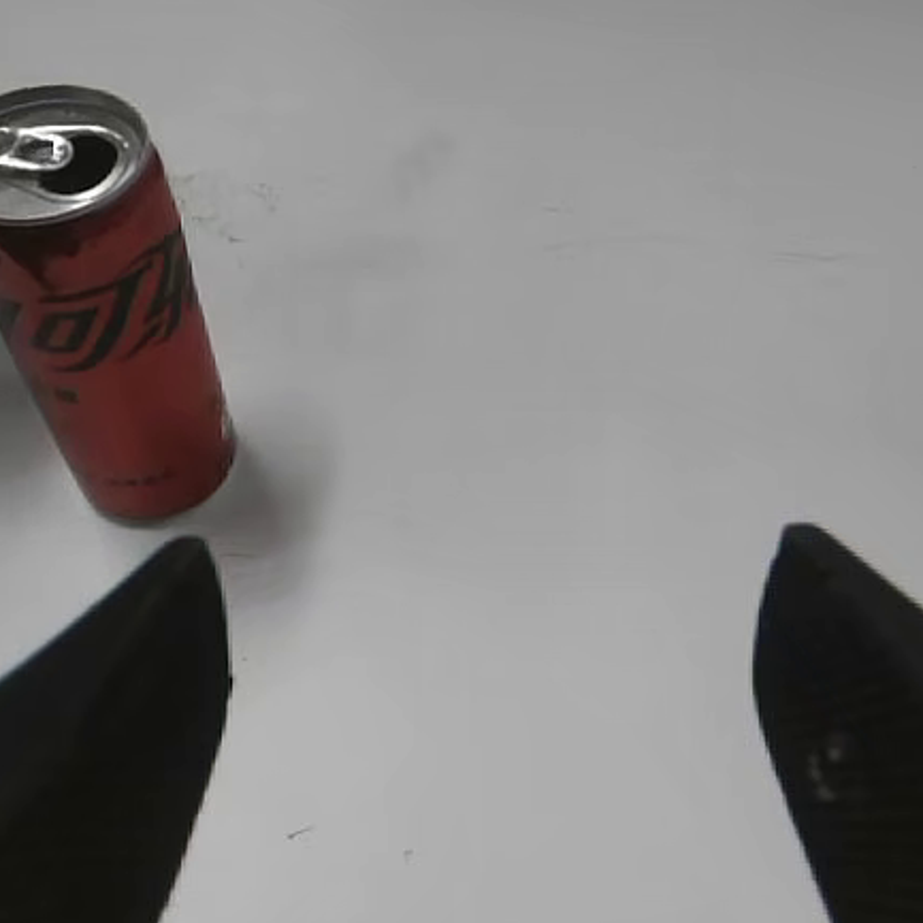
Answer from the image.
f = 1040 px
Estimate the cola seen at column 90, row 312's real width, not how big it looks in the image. 5.5 cm.
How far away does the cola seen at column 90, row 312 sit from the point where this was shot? 28.0 cm.
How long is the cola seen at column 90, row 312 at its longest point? 14.3 cm.
